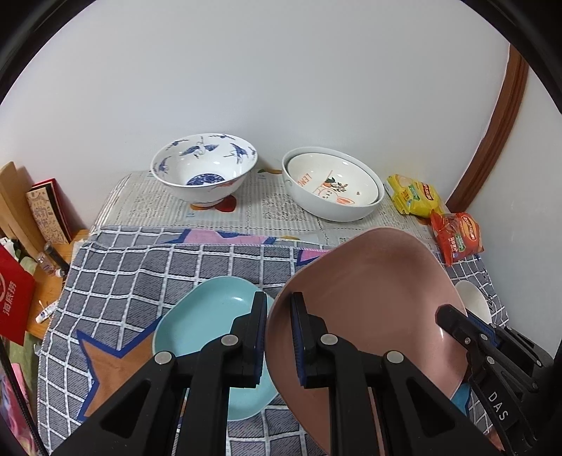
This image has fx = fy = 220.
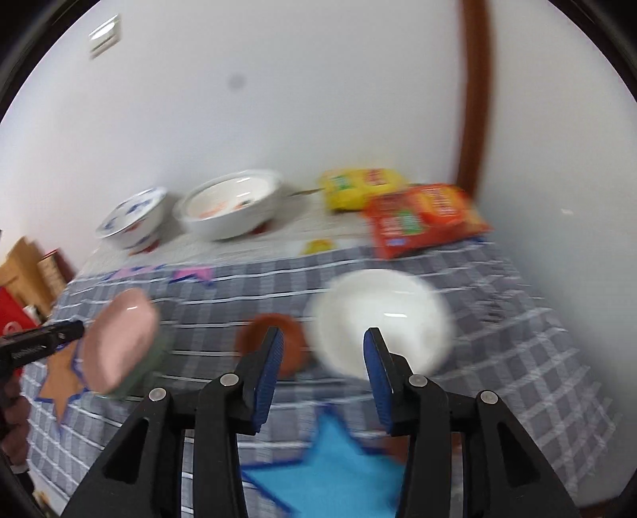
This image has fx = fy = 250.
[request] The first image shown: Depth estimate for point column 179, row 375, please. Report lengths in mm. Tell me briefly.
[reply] About 62 millimeters from the camera.
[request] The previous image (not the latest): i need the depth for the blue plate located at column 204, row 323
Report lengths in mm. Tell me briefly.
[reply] About 226 millimeters.
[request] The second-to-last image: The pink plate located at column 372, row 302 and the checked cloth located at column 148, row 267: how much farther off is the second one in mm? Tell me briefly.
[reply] 117 millimeters farther.
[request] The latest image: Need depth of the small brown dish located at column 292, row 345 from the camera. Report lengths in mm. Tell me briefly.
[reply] Estimated at 234 millimeters.
